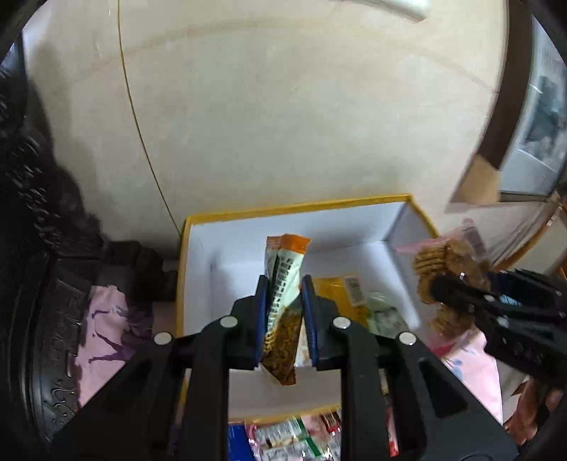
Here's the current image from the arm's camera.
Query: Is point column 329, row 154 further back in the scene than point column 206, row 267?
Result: No.
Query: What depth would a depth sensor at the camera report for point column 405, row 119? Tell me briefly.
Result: Approximately 20.4 centimetres.
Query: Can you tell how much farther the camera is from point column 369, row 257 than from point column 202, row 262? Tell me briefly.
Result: by 6.4 centimetres
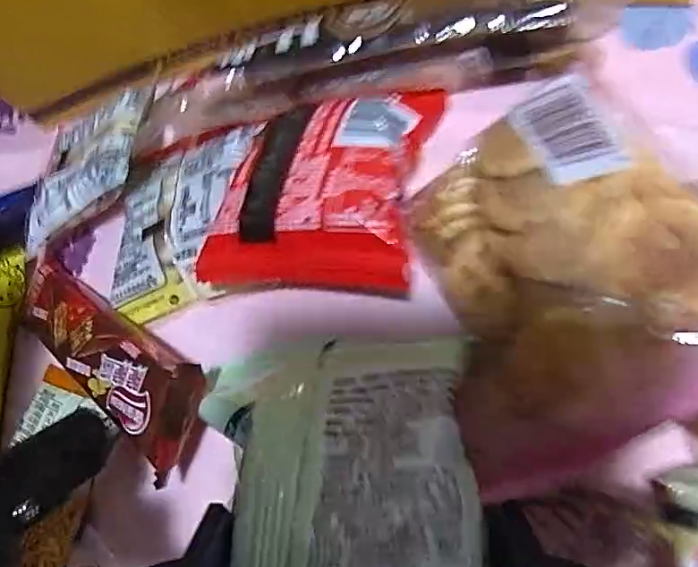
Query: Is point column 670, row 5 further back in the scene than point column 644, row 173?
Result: Yes.
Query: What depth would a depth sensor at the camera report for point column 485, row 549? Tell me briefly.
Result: Approximately 9.4 centimetres.
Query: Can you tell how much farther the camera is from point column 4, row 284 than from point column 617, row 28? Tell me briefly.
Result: by 3.0 centimetres
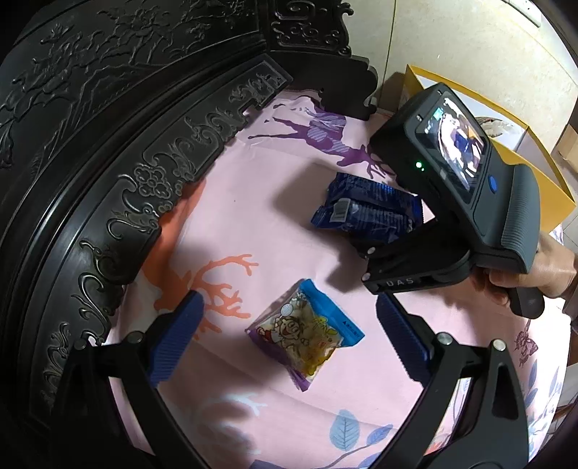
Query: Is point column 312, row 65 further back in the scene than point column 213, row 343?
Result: Yes.
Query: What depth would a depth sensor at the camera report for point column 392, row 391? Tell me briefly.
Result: Approximately 14.5 centimetres.
